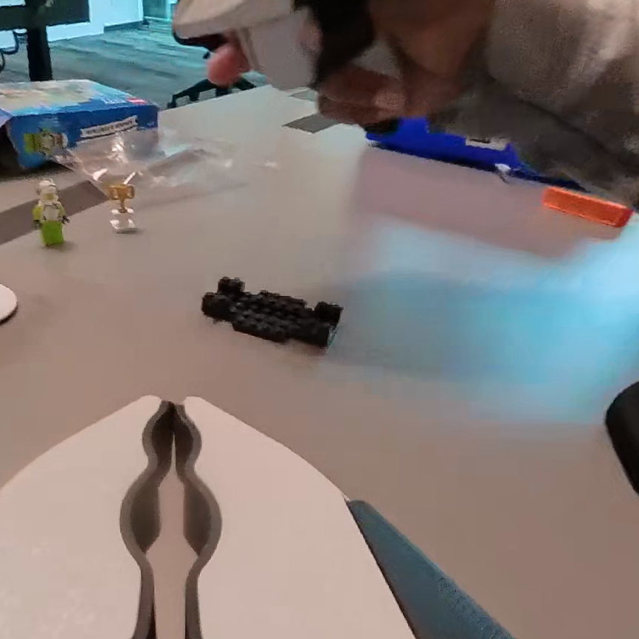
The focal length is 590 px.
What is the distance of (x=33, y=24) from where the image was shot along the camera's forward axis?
1.93 metres

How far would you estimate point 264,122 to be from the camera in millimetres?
831

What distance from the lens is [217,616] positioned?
0.07 meters

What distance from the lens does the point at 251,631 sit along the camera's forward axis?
67mm

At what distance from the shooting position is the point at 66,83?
0.65 metres

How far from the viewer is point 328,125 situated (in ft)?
2.82

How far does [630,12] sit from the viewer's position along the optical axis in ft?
1.23

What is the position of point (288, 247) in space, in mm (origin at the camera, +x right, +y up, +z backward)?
(-32, 49, -479)

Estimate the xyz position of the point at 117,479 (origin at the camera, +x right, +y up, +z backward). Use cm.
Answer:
(-3.4, -2.6, -9.1)

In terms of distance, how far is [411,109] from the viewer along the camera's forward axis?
388 millimetres

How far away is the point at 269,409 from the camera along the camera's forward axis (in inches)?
11.82
